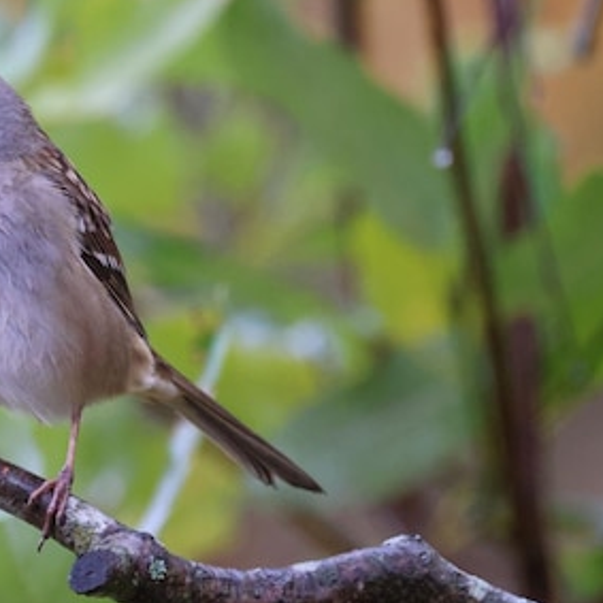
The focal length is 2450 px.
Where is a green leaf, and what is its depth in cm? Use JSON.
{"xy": [333, 111], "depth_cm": 68.5}
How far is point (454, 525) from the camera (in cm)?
74.5
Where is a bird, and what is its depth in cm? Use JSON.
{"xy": [22, 265], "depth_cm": 62.7}
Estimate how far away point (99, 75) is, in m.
0.682
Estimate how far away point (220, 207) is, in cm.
88.9
